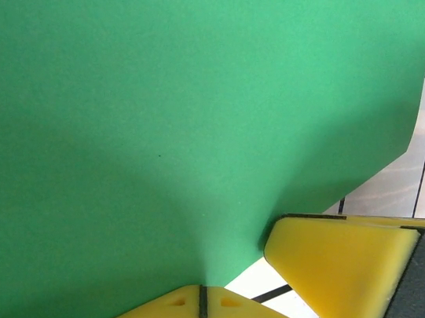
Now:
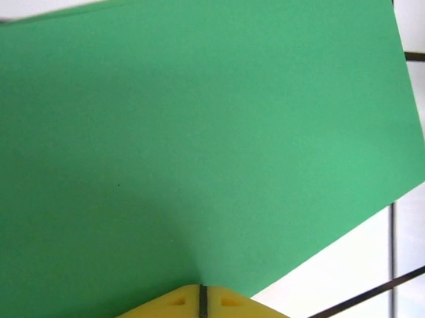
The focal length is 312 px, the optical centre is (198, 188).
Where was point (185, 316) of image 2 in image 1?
on the gripper
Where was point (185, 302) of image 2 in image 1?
on the gripper
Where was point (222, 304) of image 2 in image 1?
on the gripper
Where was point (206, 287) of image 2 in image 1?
on the gripper
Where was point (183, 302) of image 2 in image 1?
on the gripper
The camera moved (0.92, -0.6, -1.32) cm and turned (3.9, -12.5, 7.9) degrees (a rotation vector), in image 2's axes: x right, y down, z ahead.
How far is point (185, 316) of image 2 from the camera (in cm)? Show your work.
In image 1: it moves with the camera, so can't triangulate
Estimated depth: about 7.2 cm
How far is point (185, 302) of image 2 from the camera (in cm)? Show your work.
In image 1: it moves with the camera, so can't triangulate
Estimated depth: about 8.0 cm
